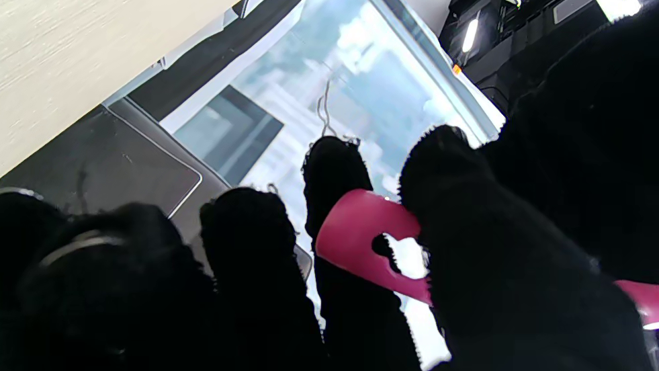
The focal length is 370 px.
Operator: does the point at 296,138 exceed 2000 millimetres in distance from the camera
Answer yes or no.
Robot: no
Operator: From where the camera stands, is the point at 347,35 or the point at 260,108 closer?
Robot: the point at 260,108
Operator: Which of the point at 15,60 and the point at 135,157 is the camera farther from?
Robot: the point at 135,157
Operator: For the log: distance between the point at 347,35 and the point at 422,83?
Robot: 234 millimetres
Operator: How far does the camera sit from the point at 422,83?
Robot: 985 millimetres
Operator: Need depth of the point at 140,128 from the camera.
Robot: 516 millimetres
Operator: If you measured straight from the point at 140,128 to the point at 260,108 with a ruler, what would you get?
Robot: 212 millimetres
